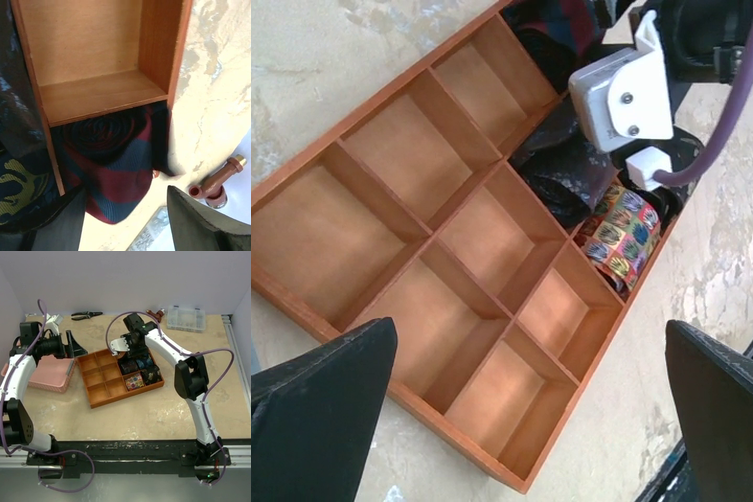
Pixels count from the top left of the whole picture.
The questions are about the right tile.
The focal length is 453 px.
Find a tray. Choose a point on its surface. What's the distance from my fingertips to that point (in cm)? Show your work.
Where the fingertips would meet: pixel (528, 327), depth ~ 14.8 cm
Tray: pixel (454, 436), depth ~ 29.5 cm
Forward = object depth - fingertip depth = 29.5 - 14.8 = 14.7 cm
Right of the fingertips ~ -5.6 cm
Down from the fingertips ~ 9.6 cm
Total distance = sqrt(forward**2 + right**2 + down**2) = sqrt(14.7**2 + (-5.6)**2 + 9.6**2) = 18.4 cm
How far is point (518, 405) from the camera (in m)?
0.380
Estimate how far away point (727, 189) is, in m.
0.623
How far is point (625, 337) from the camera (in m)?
0.470
